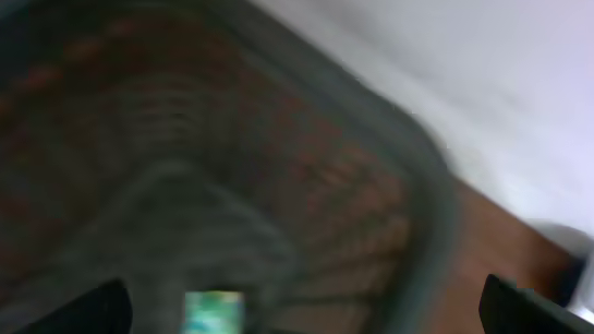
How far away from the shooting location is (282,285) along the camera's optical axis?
414 millimetres

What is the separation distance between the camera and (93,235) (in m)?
0.384

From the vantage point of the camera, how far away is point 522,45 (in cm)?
39.0

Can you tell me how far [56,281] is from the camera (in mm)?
363

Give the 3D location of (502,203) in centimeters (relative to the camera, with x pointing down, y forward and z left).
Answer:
(6.2, 58.1, -34.7)

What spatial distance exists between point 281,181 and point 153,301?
19.0 cm

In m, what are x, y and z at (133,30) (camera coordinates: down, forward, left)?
(-0.102, 0.268, 0.122)

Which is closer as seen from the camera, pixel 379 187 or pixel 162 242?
pixel 379 187

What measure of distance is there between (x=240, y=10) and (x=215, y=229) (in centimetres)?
26.0

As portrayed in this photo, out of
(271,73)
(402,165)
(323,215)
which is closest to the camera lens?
(402,165)

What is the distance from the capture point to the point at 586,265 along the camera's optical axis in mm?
500

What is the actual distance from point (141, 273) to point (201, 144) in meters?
0.154

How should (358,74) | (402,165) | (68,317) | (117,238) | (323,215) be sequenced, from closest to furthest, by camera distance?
(68,317)
(402,165)
(323,215)
(117,238)
(358,74)

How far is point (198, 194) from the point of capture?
17.22 inches

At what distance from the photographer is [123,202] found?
406 mm

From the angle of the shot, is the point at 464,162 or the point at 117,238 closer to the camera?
the point at 117,238

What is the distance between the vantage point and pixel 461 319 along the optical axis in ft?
1.591

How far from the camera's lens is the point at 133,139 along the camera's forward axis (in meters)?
0.362

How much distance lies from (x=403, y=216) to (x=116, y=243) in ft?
1.017

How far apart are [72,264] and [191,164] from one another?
16.2 cm

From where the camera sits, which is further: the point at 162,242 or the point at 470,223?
the point at 470,223

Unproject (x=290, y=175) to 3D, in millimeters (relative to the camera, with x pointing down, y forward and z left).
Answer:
(8, 342, 6)

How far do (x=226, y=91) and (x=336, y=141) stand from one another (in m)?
0.109
